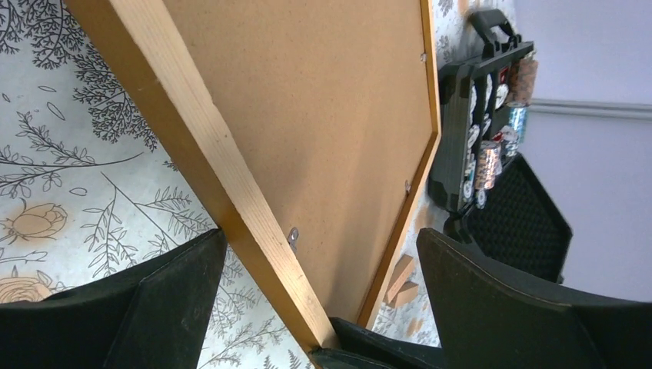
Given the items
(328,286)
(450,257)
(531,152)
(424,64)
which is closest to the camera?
(450,257)

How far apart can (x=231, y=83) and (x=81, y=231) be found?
0.363ft

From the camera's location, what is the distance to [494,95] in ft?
1.60

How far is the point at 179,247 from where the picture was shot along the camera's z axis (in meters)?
0.11

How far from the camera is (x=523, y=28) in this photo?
26.94 inches

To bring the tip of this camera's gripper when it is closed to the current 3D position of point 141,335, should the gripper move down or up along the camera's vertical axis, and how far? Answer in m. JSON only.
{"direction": "down", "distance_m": 0.017}

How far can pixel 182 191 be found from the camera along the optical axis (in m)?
0.20

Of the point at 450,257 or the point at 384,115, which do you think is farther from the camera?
the point at 384,115

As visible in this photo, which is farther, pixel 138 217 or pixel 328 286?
pixel 328 286

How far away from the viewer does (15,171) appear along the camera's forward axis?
141 mm

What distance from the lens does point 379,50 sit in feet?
0.85

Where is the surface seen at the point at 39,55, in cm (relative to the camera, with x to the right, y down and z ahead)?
(-12.2, -5.6, 13.9)

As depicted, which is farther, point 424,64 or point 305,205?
point 424,64

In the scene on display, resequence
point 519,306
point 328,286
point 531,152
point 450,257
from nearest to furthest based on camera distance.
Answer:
point 519,306
point 450,257
point 328,286
point 531,152

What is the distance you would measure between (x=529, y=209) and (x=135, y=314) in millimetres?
732

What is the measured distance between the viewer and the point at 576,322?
0.06 metres

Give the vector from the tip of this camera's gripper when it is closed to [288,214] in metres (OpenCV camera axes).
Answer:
(-0.018, -0.005, 0.026)

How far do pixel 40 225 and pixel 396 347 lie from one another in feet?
0.65

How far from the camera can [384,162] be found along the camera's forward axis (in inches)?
11.36

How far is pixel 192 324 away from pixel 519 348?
95mm

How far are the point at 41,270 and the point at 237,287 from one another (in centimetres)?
12.5

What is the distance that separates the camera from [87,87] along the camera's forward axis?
154mm

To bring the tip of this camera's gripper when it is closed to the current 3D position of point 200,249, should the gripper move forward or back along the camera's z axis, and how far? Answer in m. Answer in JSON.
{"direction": "back", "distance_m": 0.033}

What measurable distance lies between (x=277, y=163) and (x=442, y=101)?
0.33 metres

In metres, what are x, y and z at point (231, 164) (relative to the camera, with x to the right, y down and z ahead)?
(-0.035, -0.008, 0.120)

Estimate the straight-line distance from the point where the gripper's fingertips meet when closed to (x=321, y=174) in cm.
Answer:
5.8

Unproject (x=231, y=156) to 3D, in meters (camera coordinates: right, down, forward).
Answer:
(-0.035, -0.011, 0.119)
